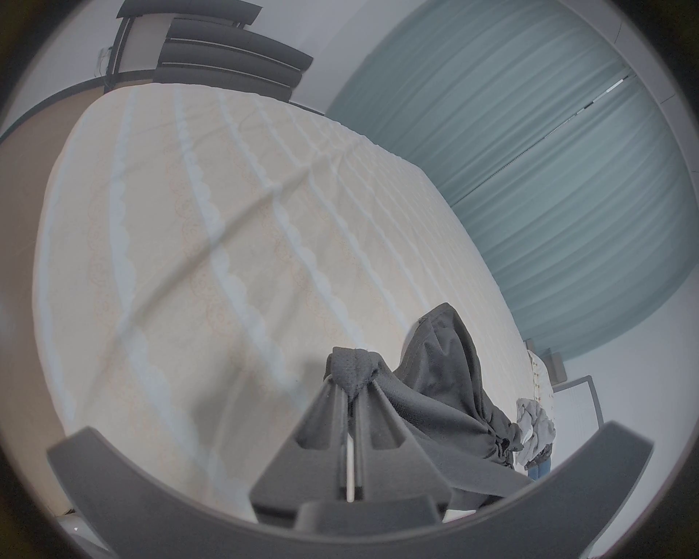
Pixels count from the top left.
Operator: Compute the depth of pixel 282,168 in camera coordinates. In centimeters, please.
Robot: I'd say 21.7 cm.
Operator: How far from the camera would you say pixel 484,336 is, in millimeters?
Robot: Its depth is about 410 mm.
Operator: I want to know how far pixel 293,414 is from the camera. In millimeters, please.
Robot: The depth is 110 mm.
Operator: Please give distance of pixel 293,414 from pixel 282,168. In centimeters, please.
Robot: ~26.6 cm
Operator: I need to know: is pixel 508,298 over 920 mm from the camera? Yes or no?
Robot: Yes
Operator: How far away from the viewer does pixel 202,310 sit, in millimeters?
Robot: Its depth is about 105 mm.
